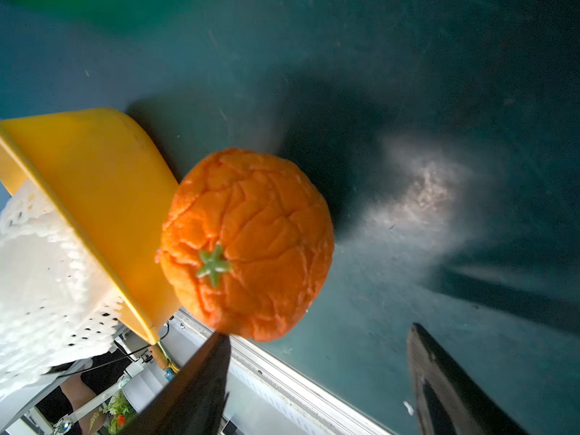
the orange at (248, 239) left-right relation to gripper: Left.
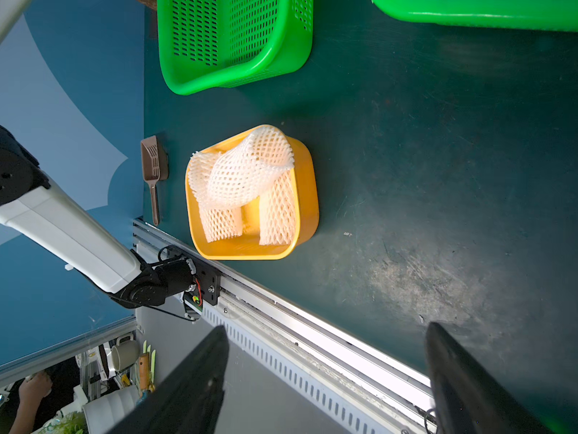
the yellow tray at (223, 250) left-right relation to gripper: Left.
